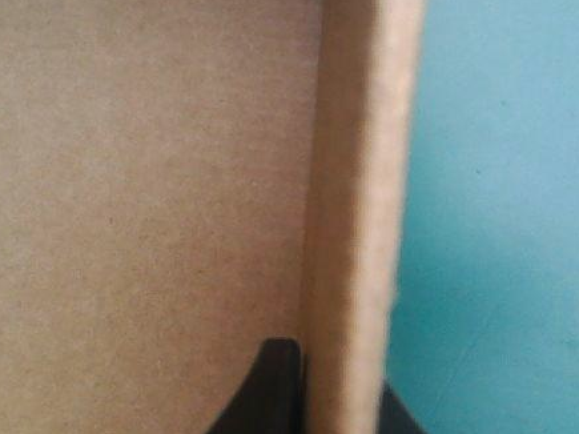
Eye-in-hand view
camera depth of pixel 578,314	15.5 cm
distance from camera to pixel 566,60	14.9 cm
pixel 63,97 depth value	15.6 cm
range pixel 566,60 to pixel 210,40	8.1 cm
depth reading for pixel 108,48	15.4 cm
